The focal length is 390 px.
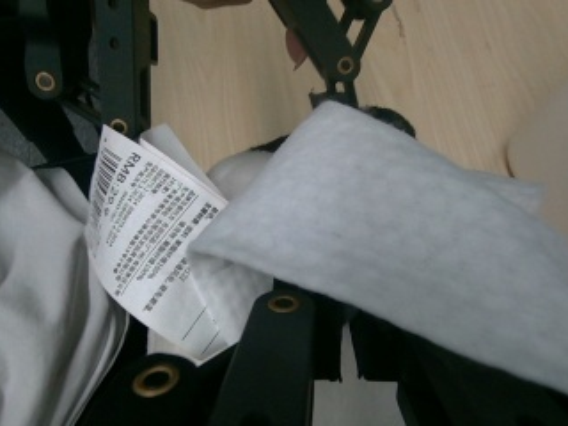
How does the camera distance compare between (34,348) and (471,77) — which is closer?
(34,348)

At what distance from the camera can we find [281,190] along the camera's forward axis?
0.08m

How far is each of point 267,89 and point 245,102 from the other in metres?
0.02

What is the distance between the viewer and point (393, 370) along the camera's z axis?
7.3 centimetres

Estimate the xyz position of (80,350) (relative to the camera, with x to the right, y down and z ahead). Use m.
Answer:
(-0.184, 0.125, 0.356)

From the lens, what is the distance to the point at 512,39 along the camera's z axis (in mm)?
374

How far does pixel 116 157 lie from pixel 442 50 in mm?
355

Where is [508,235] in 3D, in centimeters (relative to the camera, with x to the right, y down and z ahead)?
(4.2, 0.4, 7.0)

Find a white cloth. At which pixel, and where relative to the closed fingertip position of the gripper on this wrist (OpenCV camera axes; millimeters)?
(421, 231), offset (13, -3, -39)

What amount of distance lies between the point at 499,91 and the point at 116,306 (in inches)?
16.68

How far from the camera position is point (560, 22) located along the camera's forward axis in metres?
0.38

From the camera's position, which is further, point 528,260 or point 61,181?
point 61,181

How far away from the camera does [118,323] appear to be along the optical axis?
38.2 cm

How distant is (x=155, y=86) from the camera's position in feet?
1.21

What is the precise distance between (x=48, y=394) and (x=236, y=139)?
0.27 metres

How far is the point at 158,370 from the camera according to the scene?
0.191ft

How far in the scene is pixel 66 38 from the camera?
0.11m

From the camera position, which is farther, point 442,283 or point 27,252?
point 27,252
